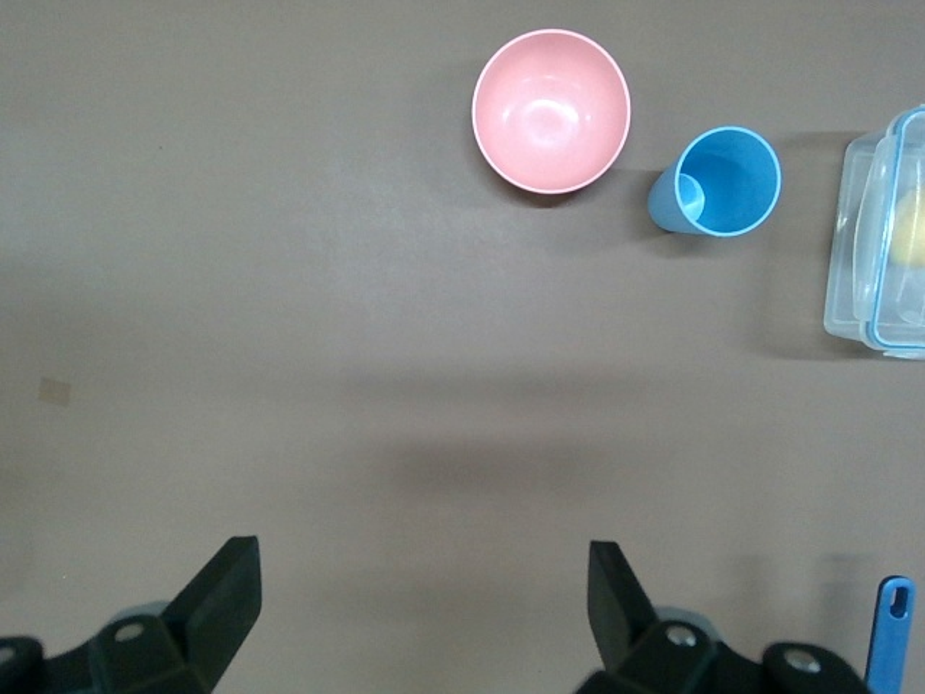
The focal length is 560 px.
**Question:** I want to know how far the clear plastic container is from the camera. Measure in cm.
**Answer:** 47.1 cm.

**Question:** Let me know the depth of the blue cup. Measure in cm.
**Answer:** 49.3 cm.

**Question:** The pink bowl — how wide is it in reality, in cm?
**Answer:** 13.4 cm.

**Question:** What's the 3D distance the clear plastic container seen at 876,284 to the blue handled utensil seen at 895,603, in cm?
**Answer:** 28.7 cm.

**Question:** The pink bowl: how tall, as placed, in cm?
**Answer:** 4.7 cm.

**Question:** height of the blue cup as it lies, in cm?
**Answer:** 10.2 cm.

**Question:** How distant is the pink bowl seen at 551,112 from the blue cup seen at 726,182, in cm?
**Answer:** 16.9 cm.

